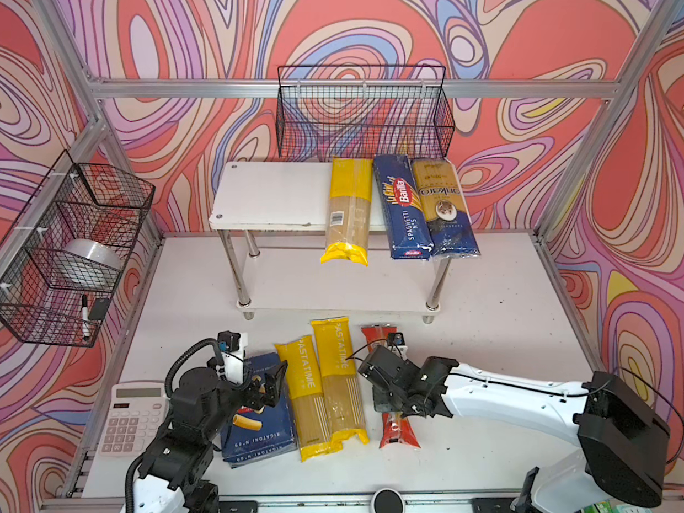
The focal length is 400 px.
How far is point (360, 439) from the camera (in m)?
0.831
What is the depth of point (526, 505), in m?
0.651
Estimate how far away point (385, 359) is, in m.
0.664
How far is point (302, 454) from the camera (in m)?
0.815
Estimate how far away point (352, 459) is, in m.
0.823
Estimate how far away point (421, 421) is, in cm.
87.7
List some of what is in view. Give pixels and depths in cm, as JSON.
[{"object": "yellow spaghetti bag barcode", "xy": [348, 233], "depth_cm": 70.9}, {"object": "blue Barilla spaghetti box", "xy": [410, 238], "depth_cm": 69.0}, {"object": "blue clear spaghetti bag", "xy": [452, 235], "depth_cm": 70.6}, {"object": "round black white sensor", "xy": [388, 505], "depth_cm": 72.4}, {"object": "white two-tier shelf", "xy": [276, 266], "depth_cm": 110.8}]
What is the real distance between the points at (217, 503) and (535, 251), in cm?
106.9
